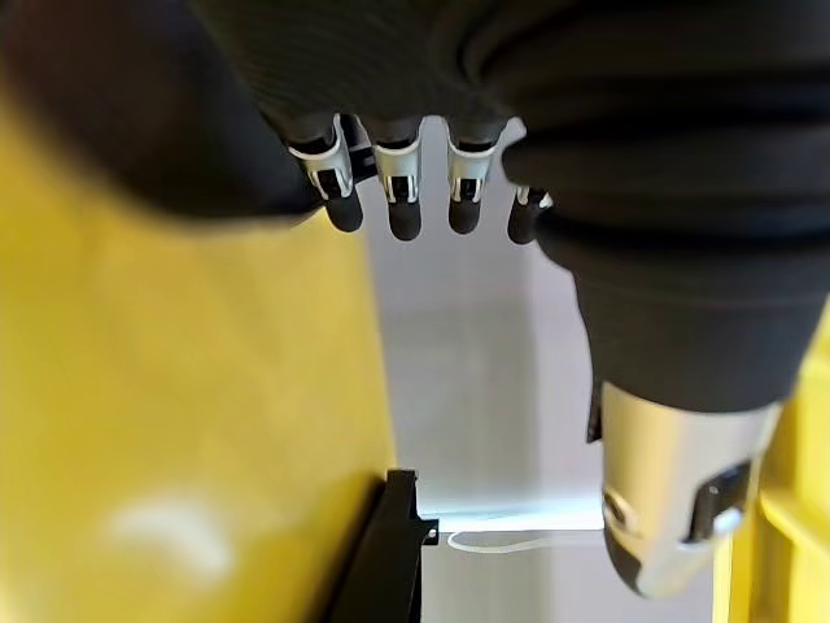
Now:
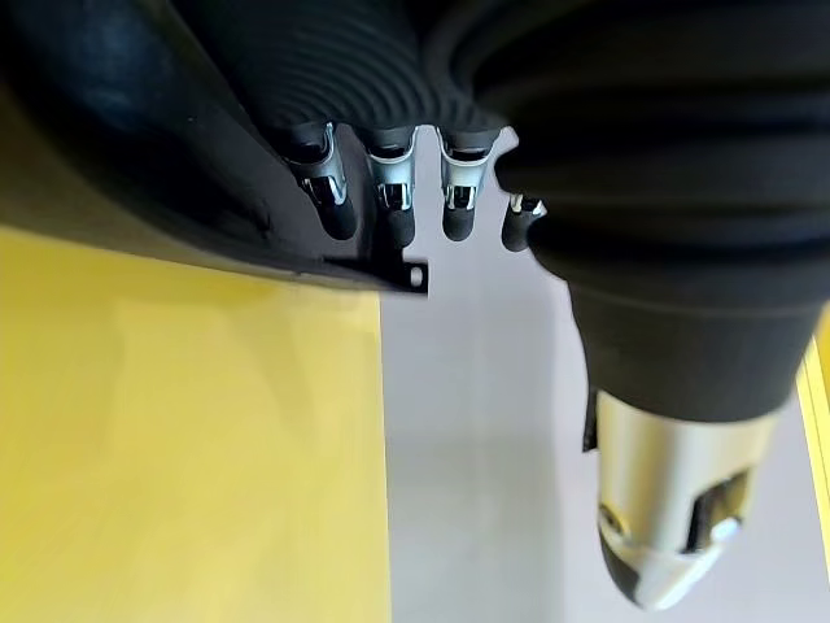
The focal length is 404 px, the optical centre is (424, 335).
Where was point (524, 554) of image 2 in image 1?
[505, 406]
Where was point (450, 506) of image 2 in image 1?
[442, 377]
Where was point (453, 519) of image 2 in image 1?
[445, 386]
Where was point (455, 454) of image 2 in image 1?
[443, 336]
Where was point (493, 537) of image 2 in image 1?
[479, 396]
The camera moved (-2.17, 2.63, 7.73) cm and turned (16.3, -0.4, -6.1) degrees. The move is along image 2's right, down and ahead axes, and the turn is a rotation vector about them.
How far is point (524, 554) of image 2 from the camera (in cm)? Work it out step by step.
Same point in image 1: (505, 406)
Lens distortion: small
With the camera's turn undone = (505, 406) rotated by (-16.3, 0.4, 6.1) degrees = (501, 544)
Parallax in x = 501 - 524 = -23 px
Pixels from centre = 501 - 424 = 77 px
Depth = (focal length * move right - pixels from centre * move ahead) / parallax = (404 * (-2.17) - 77 * 7.73) / (-23) = (-876.68 - 595.21) / (-23) = -1471.89 / (-23) = 64.0 cm
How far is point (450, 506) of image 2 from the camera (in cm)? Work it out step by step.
Same point in image 1: (442, 377)
Lens distortion: small
With the camera's turn undone = (442, 377) rotated by (-16.3, 0.4, 6.1) degrees = (435, 502)
Parallax in x = 435 - 450 = -15 px
Pixels from centre = 435 - 424 = 11 px
Depth = (focal length * move right - pixels from centre * move ahead) / parallax = (404 * (-2.17) - 11 * 7.73) / (-15) = (-876.68 - 85.03) / (-15) = -961.71 / (-15) = 64.1 cm
